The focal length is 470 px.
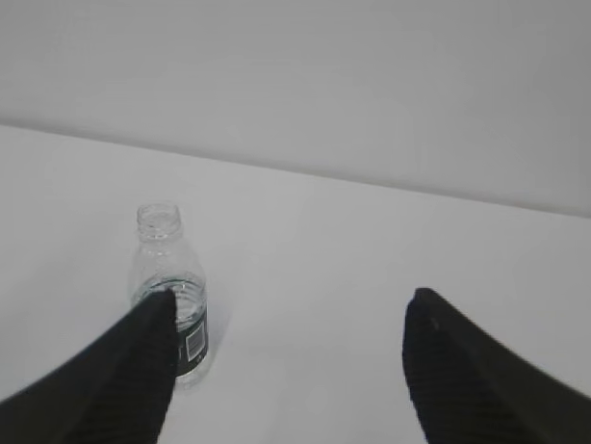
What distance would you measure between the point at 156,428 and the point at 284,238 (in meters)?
0.486

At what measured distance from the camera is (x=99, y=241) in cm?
56.1

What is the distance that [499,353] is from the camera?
8.6 centimetres

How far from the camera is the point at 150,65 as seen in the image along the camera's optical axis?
67.5cm

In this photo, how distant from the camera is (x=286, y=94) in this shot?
2.159ft

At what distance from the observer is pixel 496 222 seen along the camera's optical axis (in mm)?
638

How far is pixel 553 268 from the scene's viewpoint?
570mm

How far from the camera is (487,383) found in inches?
3.11

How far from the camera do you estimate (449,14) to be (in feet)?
1.821

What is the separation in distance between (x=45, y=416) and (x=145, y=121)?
71.9 cm

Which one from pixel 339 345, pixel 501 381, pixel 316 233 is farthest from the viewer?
pixel 316 233

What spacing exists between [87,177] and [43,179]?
0.056 metres

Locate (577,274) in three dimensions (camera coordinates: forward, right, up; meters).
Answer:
(0.565, 0.331, -0.061)

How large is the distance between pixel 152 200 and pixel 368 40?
1.146ft

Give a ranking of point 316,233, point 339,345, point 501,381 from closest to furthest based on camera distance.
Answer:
point 501,381, point 339,345, point 316,233

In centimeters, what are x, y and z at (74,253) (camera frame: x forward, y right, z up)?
(54.1, -25.1, -3.6)

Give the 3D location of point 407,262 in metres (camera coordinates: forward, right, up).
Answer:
(0.563, 0.133, -0.048)

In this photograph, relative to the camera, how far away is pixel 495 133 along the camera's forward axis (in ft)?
2.071

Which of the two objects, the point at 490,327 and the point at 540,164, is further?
the point at 540,164

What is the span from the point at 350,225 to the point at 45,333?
36.2 cm

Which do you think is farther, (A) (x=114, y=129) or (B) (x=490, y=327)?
(A) (x=114, y=129)

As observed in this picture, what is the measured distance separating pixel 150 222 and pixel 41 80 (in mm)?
540

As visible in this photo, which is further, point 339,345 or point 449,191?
point 449,191
